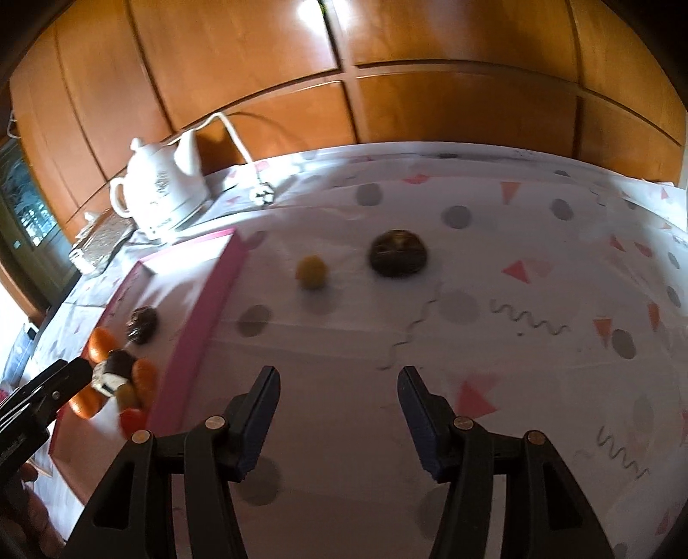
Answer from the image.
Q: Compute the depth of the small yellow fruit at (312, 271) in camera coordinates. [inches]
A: Approximately 8.1in
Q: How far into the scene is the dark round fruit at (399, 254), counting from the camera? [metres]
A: Approximately 0.197m
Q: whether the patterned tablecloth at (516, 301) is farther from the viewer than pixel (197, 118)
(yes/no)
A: No
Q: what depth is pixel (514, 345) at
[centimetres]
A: Approximately 14.7cm
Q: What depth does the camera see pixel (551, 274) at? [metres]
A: Approximately 0.174m
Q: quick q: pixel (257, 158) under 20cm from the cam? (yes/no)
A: No
